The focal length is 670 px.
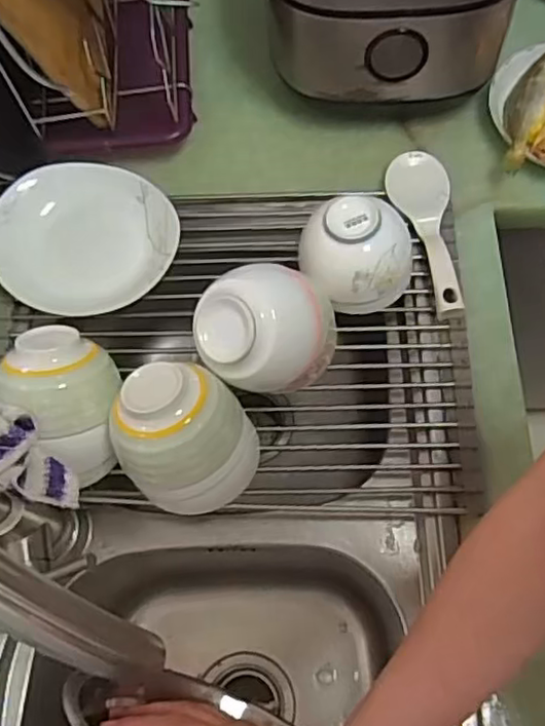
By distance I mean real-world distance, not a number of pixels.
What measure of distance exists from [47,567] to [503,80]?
70.3cm

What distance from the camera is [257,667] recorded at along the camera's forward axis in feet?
2.46

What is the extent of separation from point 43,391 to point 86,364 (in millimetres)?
42

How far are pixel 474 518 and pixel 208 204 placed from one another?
1.406ft

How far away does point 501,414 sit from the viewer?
25.00 inches

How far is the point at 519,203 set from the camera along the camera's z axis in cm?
72.7

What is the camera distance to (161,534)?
627 millimetres

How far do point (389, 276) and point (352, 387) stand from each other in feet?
0.36

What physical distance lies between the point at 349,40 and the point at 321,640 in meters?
0.64

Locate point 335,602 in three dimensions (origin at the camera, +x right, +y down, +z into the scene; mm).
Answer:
(73, 274, 753)

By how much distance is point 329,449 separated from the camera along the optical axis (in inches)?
24.36

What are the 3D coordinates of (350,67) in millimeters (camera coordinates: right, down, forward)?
(81, -303, 691)

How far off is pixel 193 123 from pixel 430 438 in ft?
1.50

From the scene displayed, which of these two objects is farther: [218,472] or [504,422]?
[504,422]

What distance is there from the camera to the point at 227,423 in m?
0.56

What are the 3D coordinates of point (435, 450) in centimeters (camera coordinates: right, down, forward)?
(15.2, 8.2, 61.1)

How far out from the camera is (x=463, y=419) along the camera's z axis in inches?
24.46

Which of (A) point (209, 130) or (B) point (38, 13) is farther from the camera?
(A) point (209, 130)

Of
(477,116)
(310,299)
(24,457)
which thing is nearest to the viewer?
(24,457)

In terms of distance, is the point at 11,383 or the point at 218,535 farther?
the point at 218,535

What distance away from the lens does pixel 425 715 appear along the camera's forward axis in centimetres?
37.1

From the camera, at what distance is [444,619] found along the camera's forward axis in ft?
1.25

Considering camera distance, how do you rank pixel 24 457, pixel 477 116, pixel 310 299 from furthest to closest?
1. pixel 477 116
2. pixel 310 299
3. pixel 24 457
